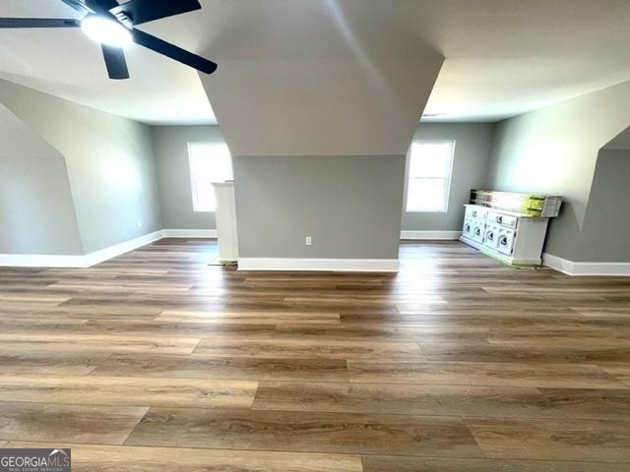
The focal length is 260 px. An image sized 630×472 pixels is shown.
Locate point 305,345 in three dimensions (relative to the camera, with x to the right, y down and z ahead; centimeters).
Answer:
(-7, 88, 209)

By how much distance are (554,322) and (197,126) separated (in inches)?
247

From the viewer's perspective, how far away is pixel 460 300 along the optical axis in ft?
9.50

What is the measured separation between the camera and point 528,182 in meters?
4.35

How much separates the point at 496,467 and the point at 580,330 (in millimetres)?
1877

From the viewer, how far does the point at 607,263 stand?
11.8 feet

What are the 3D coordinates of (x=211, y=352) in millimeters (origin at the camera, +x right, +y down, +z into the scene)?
(-799, 898, 2012)

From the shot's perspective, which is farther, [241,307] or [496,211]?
[496,211]

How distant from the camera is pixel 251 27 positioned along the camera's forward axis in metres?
1.88

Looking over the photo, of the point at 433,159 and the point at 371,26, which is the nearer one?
the point at 371,26

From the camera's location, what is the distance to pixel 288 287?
3203mm

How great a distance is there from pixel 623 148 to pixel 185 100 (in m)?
5.71

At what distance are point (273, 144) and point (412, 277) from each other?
2.55m

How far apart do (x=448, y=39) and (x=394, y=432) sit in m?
2.73

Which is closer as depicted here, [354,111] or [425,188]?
[354,111]

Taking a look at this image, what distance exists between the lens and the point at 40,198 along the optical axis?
3.69 metres

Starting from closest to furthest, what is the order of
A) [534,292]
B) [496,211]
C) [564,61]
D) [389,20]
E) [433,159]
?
[389,20] → [564,61] → [534,292] → [496,211] → [433,159]

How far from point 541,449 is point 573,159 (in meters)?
3.95

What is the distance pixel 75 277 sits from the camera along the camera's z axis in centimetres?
348

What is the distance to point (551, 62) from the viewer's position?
96.1 inches

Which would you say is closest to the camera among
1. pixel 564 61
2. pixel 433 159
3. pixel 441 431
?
pixel 441 431

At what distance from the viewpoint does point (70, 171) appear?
144 inches

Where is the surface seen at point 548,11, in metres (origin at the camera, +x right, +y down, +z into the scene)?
(1.51, -1.46, 1.69)
